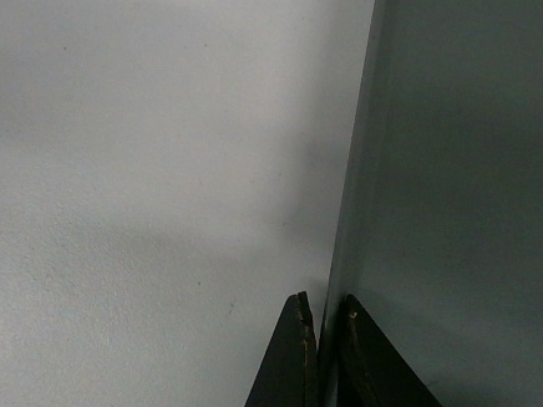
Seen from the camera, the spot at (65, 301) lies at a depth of 11.2 centimeters.
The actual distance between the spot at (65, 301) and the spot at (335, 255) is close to 6.1 centimeters.
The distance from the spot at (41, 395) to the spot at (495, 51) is 12.6 centimeters.
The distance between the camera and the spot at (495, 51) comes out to 11.4 centimeters.
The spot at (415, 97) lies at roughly 11.2 centimeters from the camera.
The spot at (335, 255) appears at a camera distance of 11.2 centimeters.
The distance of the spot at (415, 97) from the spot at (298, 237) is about 4.1 centimeters.
